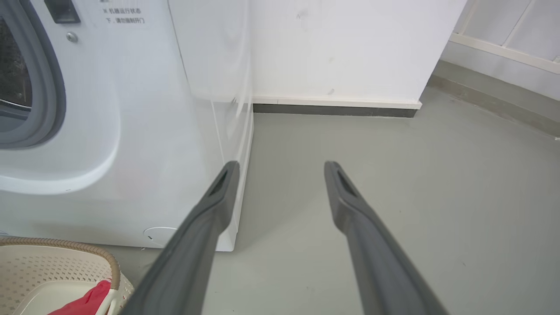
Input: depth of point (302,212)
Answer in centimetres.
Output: 58.5
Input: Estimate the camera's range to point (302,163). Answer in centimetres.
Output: 71.5
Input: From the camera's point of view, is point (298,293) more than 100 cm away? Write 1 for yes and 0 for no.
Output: 0
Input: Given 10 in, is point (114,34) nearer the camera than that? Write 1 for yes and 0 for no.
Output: 1
